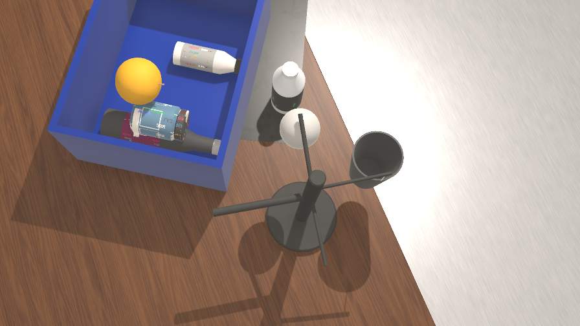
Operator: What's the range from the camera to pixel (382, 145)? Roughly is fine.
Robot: 97 centimetres
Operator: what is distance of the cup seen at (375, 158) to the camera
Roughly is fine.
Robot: 102 centimetres
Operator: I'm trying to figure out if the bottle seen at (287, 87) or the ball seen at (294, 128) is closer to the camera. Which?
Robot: the ball
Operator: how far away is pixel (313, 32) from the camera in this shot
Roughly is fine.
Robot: 194 centimetres
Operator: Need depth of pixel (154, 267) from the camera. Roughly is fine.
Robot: 105 centimetres
